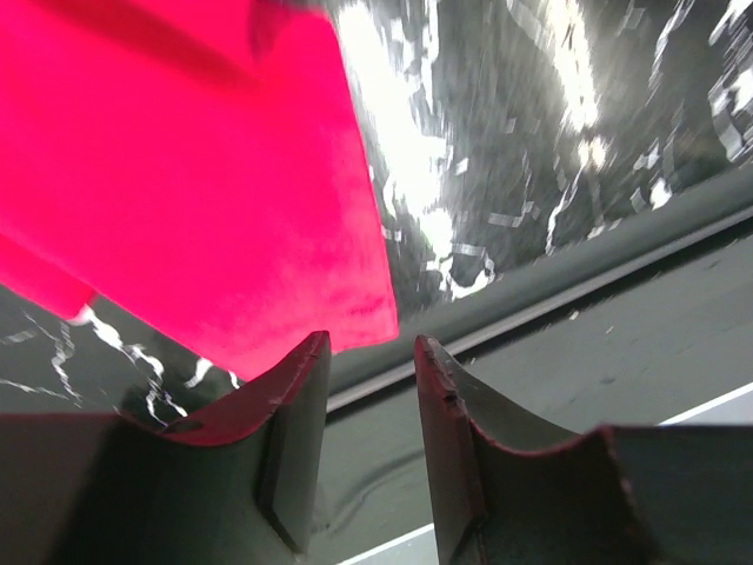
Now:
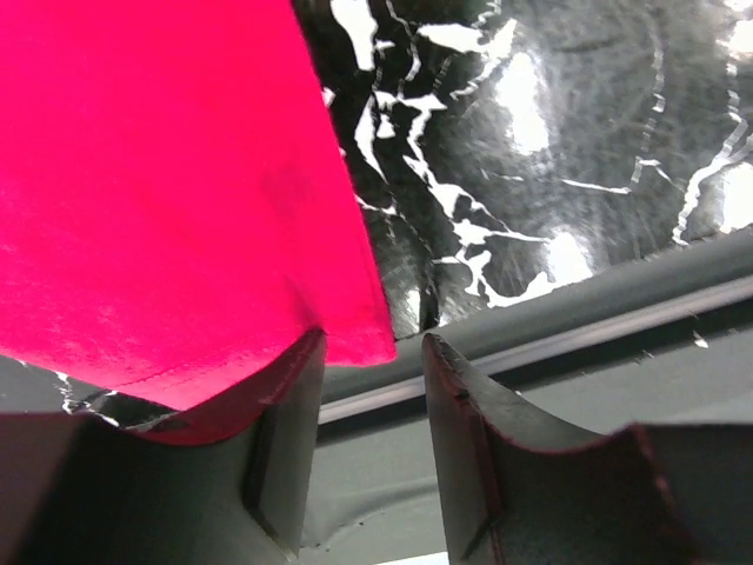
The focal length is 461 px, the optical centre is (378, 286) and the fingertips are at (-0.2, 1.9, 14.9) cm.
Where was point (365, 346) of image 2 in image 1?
[380, 326]
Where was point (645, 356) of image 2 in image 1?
[545, 327]
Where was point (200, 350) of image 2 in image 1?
[260, 328]
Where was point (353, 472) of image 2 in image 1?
[358, 445]
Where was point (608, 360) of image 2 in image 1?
[524, 333]
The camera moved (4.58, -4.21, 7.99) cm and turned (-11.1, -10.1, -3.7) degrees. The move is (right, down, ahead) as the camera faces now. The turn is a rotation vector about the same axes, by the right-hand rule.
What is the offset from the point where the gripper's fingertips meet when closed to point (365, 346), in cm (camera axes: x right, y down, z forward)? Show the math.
In image 1: (380, 326)
Lens distortion: small
Corrected for the turn = (380, 326) rotated by (11.1, 10.1, 3.7) degrees = (463, 239)
Shift in y = 239 - 346 = -107 px
Pixels from centre = 239 - 286 = -47 px
Depth = (focal length * move down - pixels from centre * move ahead) / shift = (461 * (-4.21) - (-47) * 7.99) / (-107) = (-1940.81 - (-375.53)) / (-107) = -1565.28 / (-107) = 14.6 cm
Right of the camera = (x - centre x) * depth / focal length = (365 - 378) * 14.6 / 461 = -0.4 cm
Down from the camera = (y - centre y) * depth / focal length = (346 - 286) * 14.6 / 461 = 1.9 cm
From the fingertips = (right, down, depth) - fingertips = (-0.4, 1.9, 14.6) - (-0.2, 1.9, 14.9) = (-0.2, 0.0, -0.3) cm
Between the fingers? yes
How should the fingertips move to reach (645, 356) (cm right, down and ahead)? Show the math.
In image 1: (545, 327)
Lens distortion: small
Corrected for the turn = (545, 327) rotated by (11.1, 10.1, 3.7) degrees = (644, 251)
Shift in y = 251 - 356 = -105 px
Pixels from centre = 251 - 286 = -35 px
Depth = (focal length * move down - pixels from centre * move ahead) / shift = (461 * (-4.21) - (-35) * 7.99) / (-105) = (-1940.81 - (-279.65)) / (-105) = -1661.16 / (-105) = 15.8 cm
Right of the camera = (x - centre x) * depth / focal length = (645 - 378) * 15.8 / 461 = 9.2 cm
Down from the camera = (y - centre y) * depth / focal length = (356 - 286) * 15.8 / 461 = 2.4 cm
From the fingertips = (right, down, depth) - fingertips = (9.2, 2.4, 15.8) - (-0.2, 1.9, 14.9) = (9.4, 0.5, 0.9) cm
Between the fingers? no
